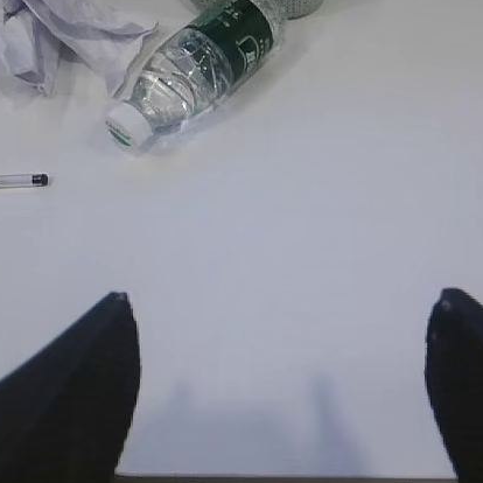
To line up with the pen @ x=21, y=180, the gripper must shift left.
Measured sideways from the fingers, the position of the paper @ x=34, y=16 is 19.3 cm to the left.
The axial distance from the jaws to the pen @ x=21, y=180 is 30.1 cm.
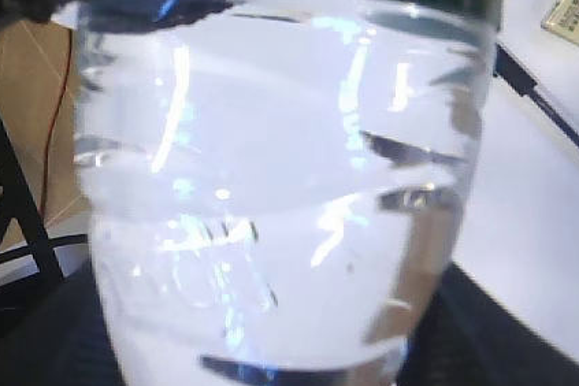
To line up with the eraser, the gripper must shift right.
Measured sideways from the fingers, the position of the pen @ x=511, y=71 is 13.0 cm to the right.
The axial distance from the jaws to the pen @ x=511, y=71 is 21.8 cm.
